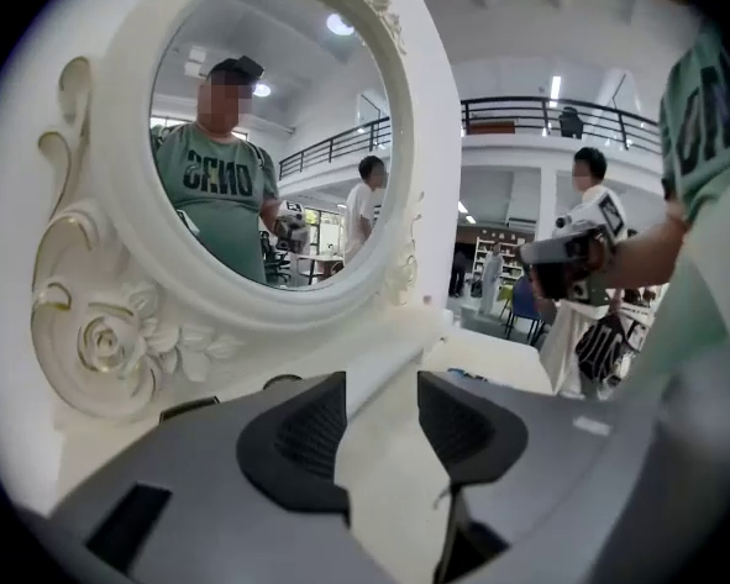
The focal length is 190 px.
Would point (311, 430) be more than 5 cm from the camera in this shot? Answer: yes
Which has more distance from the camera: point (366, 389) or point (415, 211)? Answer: point (415, 211)
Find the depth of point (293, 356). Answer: 26.2 cm
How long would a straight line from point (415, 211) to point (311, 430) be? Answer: 47.8 cm
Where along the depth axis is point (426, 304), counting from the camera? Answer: 63.5 cm
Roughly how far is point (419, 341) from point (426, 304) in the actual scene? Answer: 30.8 cm
